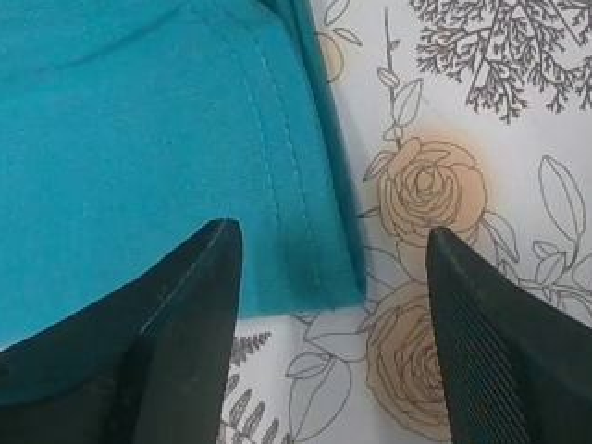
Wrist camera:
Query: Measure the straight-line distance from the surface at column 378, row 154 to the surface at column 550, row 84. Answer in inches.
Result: approx 1.7 inches
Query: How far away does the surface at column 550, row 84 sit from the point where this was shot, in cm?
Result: I'd say 16.2 centimeters.
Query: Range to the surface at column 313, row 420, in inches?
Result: Close to 7.5 inches.
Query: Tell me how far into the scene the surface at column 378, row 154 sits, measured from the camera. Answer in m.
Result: Somewhere near 0.174 meters.
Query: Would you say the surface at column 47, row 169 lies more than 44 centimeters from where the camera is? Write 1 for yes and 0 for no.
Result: 0
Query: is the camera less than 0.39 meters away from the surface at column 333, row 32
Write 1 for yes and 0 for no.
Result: 1
